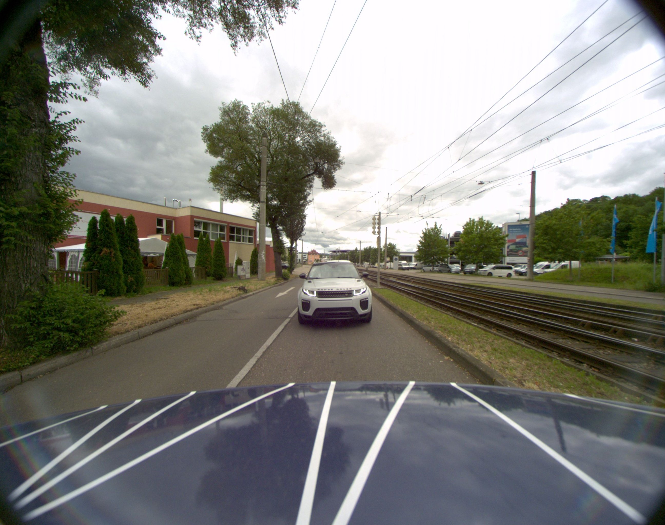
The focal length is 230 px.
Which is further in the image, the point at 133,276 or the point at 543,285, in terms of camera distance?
the point at 543,285

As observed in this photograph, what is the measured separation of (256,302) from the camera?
1053 cm

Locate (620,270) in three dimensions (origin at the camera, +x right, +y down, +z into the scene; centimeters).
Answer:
(2586, 52, 2107)

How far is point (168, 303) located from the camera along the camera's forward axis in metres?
8.64

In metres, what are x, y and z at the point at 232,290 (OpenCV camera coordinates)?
(-5.14, 1.26, 11.82)

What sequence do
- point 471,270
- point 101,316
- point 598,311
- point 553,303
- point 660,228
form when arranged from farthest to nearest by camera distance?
point 471,270, point 660,228, point 553,303, point 598,311, point 101,316

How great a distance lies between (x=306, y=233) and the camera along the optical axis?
1111 inches

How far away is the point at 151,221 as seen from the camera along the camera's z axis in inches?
880

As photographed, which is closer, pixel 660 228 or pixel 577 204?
pixel 660 228

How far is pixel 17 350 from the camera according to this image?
351 cm

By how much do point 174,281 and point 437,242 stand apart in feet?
140

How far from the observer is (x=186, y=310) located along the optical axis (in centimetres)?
765

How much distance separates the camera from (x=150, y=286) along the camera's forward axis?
11722 mm

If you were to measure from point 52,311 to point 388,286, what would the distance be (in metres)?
15.0

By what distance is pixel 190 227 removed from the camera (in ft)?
76.0

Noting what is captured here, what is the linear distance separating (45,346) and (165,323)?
2.63 m

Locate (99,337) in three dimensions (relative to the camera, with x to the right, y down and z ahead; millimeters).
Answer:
(-4258, 1322, 4241)

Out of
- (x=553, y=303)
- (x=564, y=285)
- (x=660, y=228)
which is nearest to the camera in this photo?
(x=553, y=303)

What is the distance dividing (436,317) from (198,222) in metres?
24.9

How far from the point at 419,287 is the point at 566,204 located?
56.2 feet

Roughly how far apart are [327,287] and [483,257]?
1366 inches

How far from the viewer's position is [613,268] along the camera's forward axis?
20.6m

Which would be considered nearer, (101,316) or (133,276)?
(101,316)
